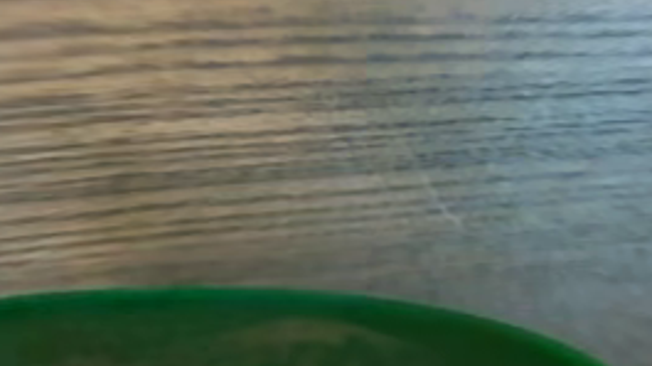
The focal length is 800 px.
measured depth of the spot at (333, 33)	13 centimetres.
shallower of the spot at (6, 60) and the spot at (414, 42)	The spot at (6, 60).
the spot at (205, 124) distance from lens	13 centimetres.
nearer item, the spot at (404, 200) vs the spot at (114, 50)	The spot at (114, 50).
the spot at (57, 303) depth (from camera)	12 centimetres.
